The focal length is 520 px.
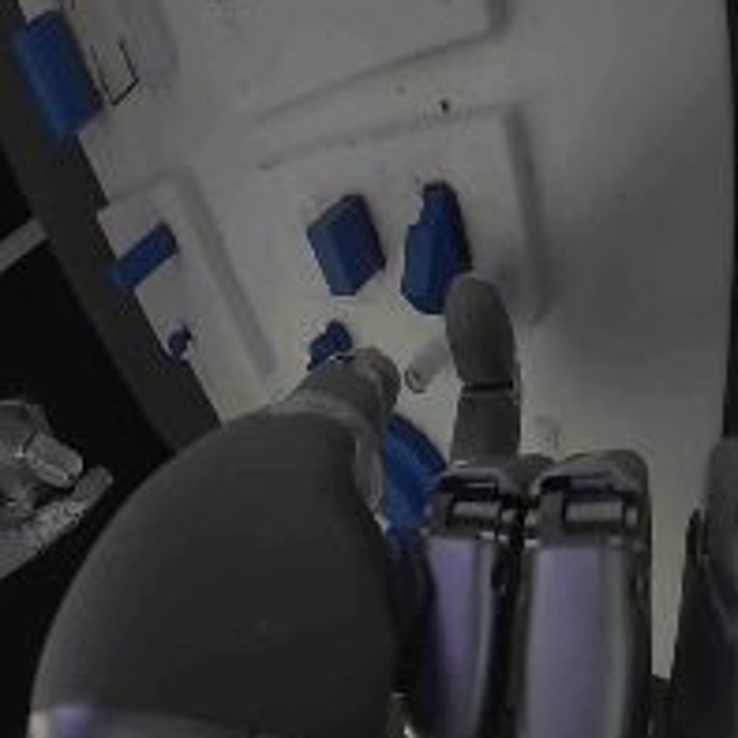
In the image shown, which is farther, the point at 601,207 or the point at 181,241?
the point at 181,241

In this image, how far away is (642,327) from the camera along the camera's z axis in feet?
0.425

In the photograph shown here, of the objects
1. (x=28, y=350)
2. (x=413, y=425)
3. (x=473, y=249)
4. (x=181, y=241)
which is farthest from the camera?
(x=28, y=350)

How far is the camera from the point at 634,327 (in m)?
0.131

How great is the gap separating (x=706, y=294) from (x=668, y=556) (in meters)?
0.092

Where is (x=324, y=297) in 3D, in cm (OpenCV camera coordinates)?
(-1.9, -2.4, 21.7)

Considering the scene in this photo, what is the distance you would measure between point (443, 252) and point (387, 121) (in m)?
0.040

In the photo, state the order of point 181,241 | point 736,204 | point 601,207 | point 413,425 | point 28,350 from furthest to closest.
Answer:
point 28,350
point 181,241
point 413,425
point 601,207
point 736,204

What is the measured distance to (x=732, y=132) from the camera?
0.089 m

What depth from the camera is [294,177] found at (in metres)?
0.185

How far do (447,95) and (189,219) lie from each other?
171mm

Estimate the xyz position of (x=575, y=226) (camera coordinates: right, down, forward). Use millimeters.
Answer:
(54, -31, 129)

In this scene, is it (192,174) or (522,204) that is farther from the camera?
(192,174)

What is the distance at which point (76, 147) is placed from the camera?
0.381 m

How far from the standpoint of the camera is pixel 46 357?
1.629 m

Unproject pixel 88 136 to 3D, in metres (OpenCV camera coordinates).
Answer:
(-0.202, -0.135, 0.328)

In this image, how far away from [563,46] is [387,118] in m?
0.060

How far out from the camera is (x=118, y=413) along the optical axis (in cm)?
179.0

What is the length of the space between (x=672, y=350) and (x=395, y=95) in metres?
0.098

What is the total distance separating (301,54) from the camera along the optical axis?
0.150 meters

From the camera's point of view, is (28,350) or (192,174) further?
(28,350)

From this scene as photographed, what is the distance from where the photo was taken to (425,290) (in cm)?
14.0

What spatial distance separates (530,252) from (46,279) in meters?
1.871
